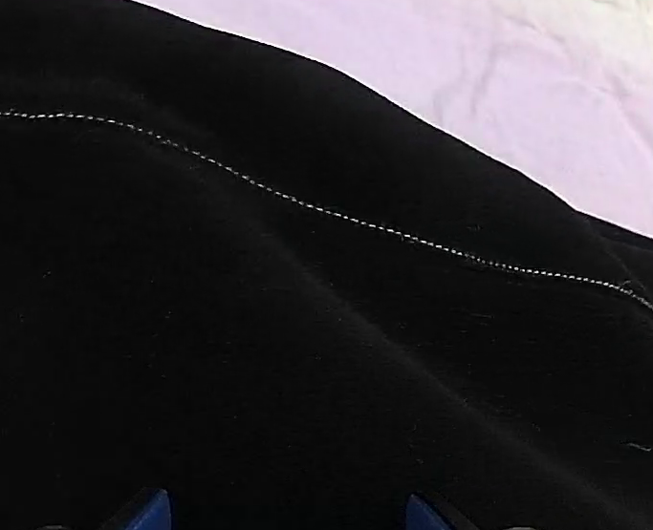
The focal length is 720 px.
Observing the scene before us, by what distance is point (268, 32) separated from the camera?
28.3 cm

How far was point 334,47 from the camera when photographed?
0.971ft

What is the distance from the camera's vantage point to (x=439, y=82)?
315 mm

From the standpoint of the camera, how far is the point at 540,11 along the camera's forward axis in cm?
40.4
